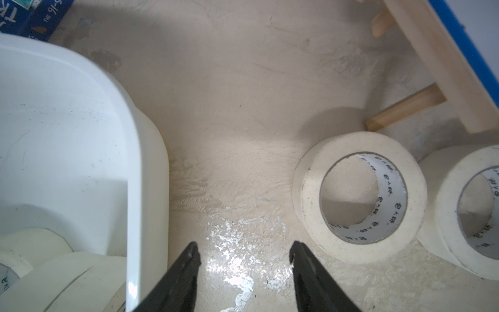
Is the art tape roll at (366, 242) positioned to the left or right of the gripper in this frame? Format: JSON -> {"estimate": "right"}
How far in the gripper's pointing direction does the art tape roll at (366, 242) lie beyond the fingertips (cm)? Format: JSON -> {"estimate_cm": 5.2}
